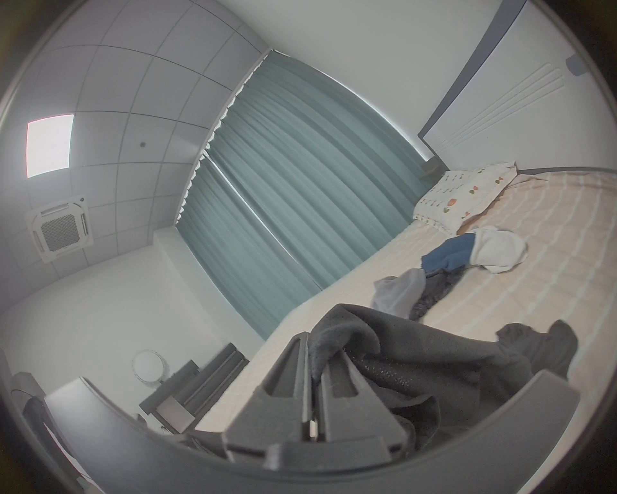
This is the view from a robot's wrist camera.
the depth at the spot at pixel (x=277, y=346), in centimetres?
approximately 108.6cm
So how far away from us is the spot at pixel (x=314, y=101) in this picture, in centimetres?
approximately 137.2cm
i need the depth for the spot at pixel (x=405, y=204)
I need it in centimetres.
approximately 140.3cm
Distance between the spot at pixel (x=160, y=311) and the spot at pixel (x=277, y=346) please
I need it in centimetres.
approximately 240.8cm
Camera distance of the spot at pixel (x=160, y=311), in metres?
approximately 2.053m
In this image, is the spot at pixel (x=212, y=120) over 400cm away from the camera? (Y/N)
N
